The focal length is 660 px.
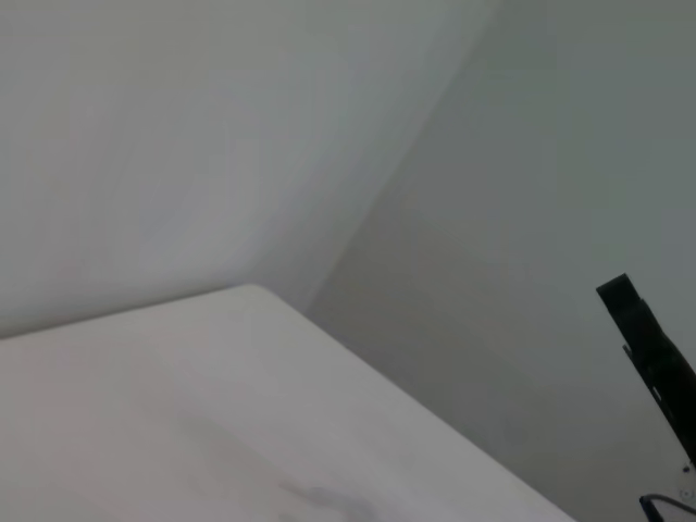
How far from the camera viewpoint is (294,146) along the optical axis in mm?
670

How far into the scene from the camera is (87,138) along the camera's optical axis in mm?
431

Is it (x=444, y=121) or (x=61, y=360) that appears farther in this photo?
(x=444, y=121)

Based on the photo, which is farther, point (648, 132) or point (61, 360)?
point (648, 132)

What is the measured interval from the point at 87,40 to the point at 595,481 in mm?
923

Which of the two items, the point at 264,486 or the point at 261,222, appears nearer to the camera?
the point at 264,486

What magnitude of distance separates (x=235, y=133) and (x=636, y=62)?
0.589 meters

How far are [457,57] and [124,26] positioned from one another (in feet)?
1.957

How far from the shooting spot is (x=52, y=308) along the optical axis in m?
0.517

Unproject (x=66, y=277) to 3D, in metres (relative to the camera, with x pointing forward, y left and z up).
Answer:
(0.507, 0.208, -0.011)

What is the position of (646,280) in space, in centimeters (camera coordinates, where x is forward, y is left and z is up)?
(92.3, -42.2, -2.2)

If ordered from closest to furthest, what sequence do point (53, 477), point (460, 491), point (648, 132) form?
1. point (53, 477)
2. point (460, 491)
3. point (648, 132)

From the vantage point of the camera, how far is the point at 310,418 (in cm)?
59.9

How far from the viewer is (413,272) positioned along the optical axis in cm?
102.0

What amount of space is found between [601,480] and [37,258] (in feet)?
2.821

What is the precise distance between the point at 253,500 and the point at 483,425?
637 millimetres

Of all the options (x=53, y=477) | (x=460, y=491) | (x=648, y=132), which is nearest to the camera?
(x=53, y=477)

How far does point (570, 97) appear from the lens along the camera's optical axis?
2.981 ft

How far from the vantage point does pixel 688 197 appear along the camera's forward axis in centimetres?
88.9

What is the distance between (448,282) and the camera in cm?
100.7

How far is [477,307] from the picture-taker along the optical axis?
1.001 meters

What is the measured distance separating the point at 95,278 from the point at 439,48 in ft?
1.694

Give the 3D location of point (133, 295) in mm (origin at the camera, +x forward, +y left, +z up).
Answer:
(600, 187, -28)
